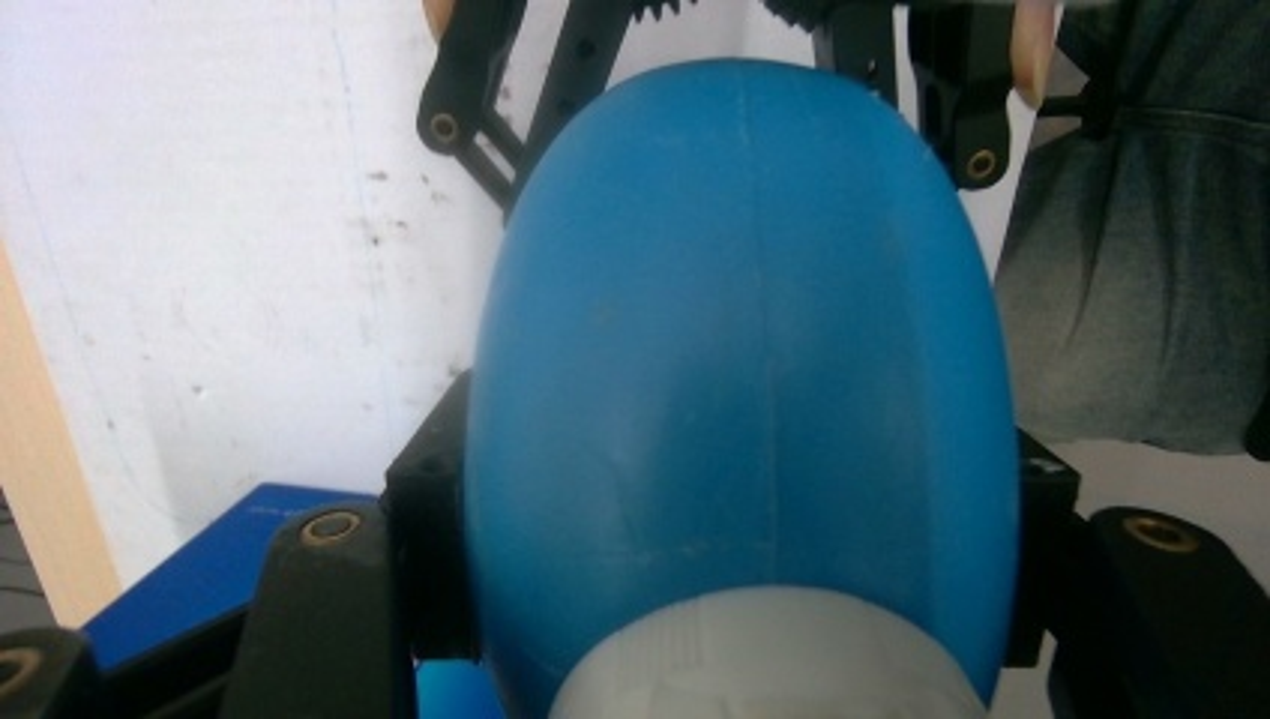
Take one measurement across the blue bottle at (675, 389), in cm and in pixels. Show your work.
Real size ≈ 6.0 cm
Edge pixels: (471, 389), (1007, 389)
Size in the image = 1007 − 471 = 536 px
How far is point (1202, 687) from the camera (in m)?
0.052
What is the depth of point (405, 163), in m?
0.304
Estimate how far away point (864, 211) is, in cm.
6.9
